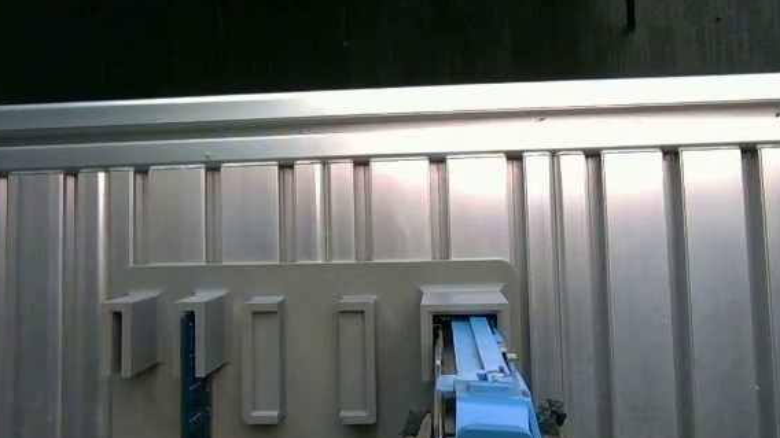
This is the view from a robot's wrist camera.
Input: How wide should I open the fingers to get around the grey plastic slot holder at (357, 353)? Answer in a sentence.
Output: It measures about 1.8 cm.
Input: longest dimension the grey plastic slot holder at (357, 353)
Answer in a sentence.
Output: I make the grey plastic slot holder at (357, 353) about 6.0 cm.
